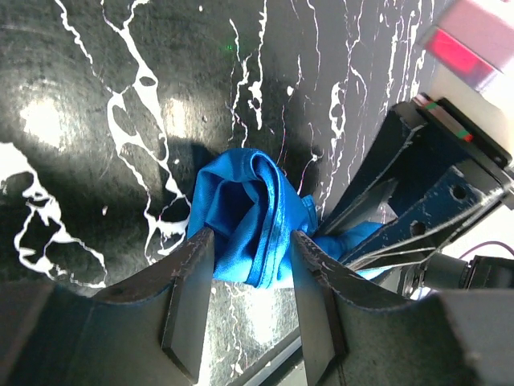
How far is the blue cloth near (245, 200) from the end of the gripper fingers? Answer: 2.6 cm
